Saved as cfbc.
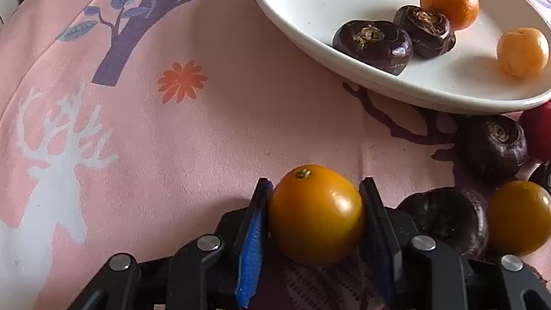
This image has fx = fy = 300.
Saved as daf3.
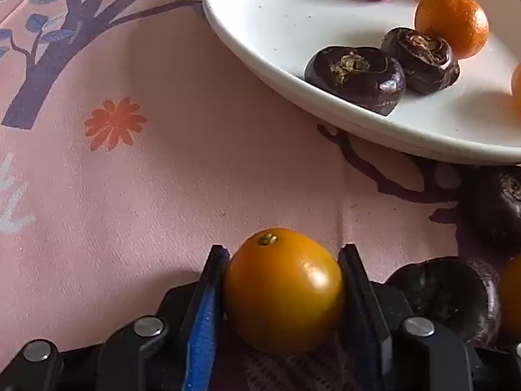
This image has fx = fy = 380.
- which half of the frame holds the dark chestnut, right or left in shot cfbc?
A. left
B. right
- B
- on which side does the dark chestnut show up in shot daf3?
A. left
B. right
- B
